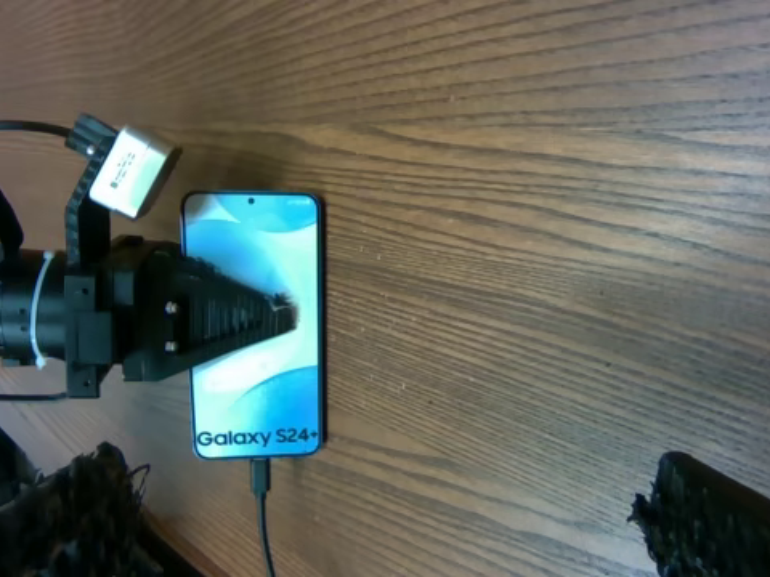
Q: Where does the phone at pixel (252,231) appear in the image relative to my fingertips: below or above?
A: The phone at pixel (252,231) appears above the fingertips in the image.
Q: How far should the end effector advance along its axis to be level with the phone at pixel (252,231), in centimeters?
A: Around 20.4 cm to go.
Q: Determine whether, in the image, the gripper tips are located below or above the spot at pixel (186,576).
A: In the image, the gripper tips are above the spot at pixel (186,576).
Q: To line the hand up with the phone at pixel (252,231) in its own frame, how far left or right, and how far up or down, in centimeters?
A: Move the gripper 8.5 cm left and 2.1 cm down.
